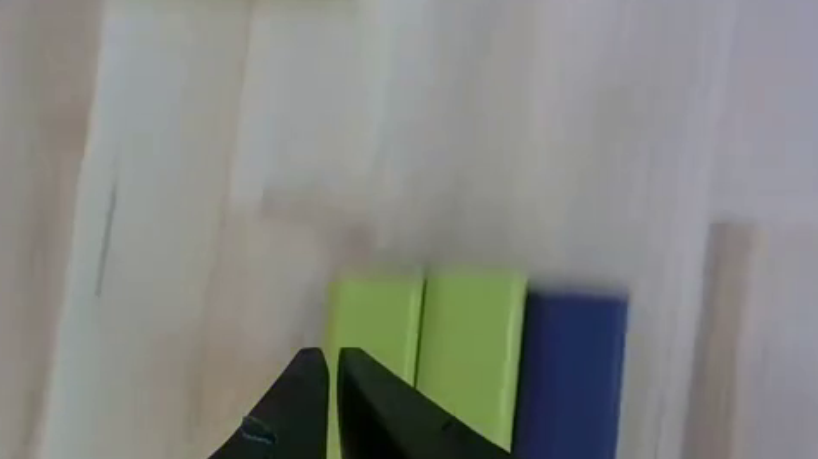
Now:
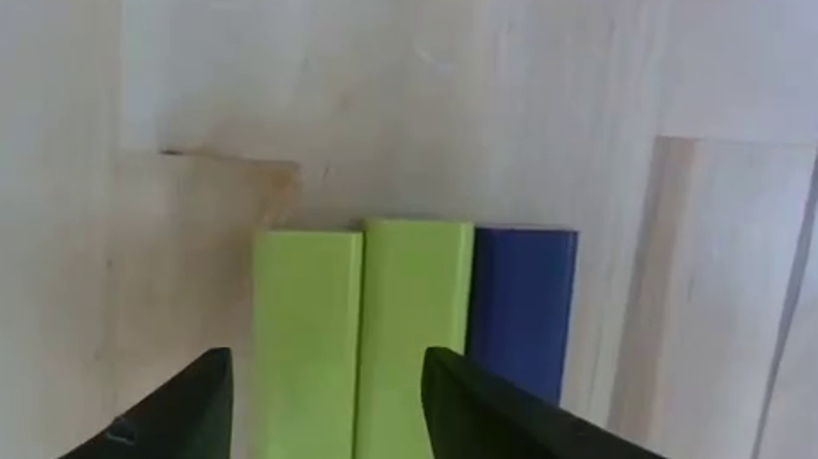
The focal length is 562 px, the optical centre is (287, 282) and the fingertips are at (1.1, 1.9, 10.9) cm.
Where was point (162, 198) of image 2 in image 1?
[260, 243]
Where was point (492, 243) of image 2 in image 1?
[541, 307]
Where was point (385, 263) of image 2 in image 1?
[443, 310]
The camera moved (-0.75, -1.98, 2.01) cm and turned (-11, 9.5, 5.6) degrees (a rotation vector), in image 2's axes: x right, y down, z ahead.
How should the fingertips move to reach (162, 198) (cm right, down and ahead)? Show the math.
In image 1: (260, 243)
Lens distortion: small
With the camera's turn undone = (260, 243) rotated by (11, -9.5, -5.6) degrees = (153, 137)
Parallax in y = 137 - 198 = -61 px
Pixels from centre = 137 - 282 = -145 px
Depth = (focal length * move down - pixels from centre * move ahead) / parallax = (562 * (-1.98) - (-145) * 2.01) / (-61) = (-1112.76 - (-291.45)) / (-61) = -821.31 / (-61) = 13.5 cm
Right of the camera = (x - centre x) * depth / focal length = (162 - 287) * 13.5 / 562 = -3.0 cm
Down from the camera = (y - centre y) * depth / focal length = (198 - 282) * 13.5 / 562 = -2.0 cm
Offset = (right, down, depth) - fingertips = (-3.0, -2.0, 13.5) - (1.1, 1.9, 10.9) = (-4.1, -3.9, 2.6) cm
Between the fingers? no
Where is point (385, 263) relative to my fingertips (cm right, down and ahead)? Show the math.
In image 1: (443, 310)
Lens distortion: small
With the camera's turn undone = (443, 310) rotated by (11, -9.5, -5.6) degrees = (344, 192)
Parallax in y = 192 - 263 = -71 px
Pixels from centre = 192 - 282 = -90 px
Depth = (focal length * move down - pixels from centre * move ahead) / parallax = (562 * (-1.98) - (-90) * 2.01) / (-71) = (-1112.76 - (-180.9)) / (-71) = -931.86 / (-71) = 13.1 cm
Right of the camera = (x - centre x) * depth / focal length = (385 - 287) * 13.1 / 562 = 2.3 cm
Down from the camera = (y - centre y) * depth / focal length = (263 - 282) * 13.1 / 562 = -0.4 cm
Offset = (right, down, depth) - fingertips = (2.3, -0.4, 13.1) - (1.1, 1.9, 10.9) = (1.2, -2.3, 2.2) cm
Between the fingers? no
